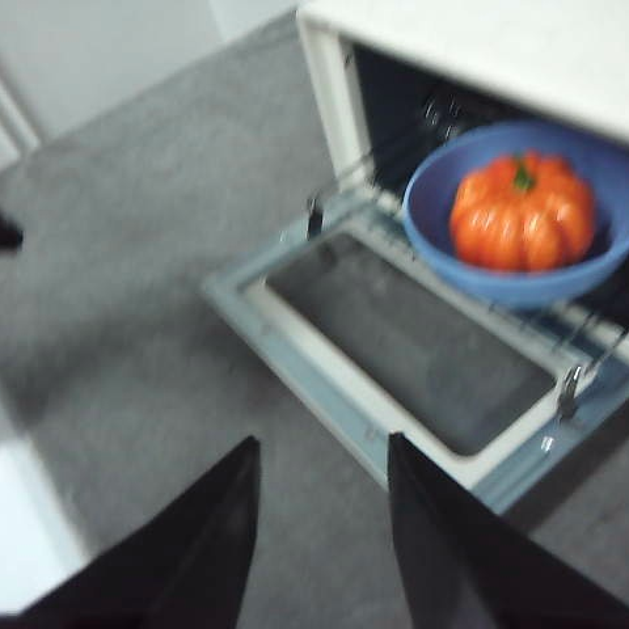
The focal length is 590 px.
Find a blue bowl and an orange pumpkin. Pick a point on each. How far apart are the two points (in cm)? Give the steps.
Blue bowl: at (620, 182), depth ≈ 32.6 cm
Orange pumpkin: at (522, 215), depth ≈ 32.5 cm
Gap in the image plane ≈ 5.7 cm
Depth gap = 32.6 − 32.5 = 0.1 cm
Total distance = √(gap in the image plane² + depth gap²) = √(5.7² + 0.1²) = 5.7 cm
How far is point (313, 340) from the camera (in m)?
0.430
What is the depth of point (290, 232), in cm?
50.8
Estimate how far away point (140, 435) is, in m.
0.452
